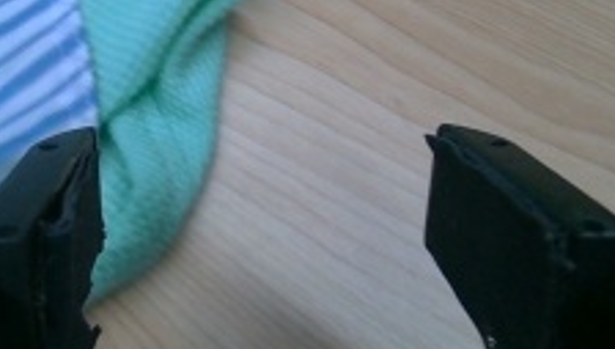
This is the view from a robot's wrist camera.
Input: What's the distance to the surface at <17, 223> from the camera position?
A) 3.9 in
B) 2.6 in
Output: B
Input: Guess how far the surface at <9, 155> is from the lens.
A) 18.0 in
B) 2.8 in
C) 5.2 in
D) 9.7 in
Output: C
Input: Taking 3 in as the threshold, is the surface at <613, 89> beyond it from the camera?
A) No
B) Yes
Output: B
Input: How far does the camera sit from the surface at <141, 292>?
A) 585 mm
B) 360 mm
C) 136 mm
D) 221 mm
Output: C
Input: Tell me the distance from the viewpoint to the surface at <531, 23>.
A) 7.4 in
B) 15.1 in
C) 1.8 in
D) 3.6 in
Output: A
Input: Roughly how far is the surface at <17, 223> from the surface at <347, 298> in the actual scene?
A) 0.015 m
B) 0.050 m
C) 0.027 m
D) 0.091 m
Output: D
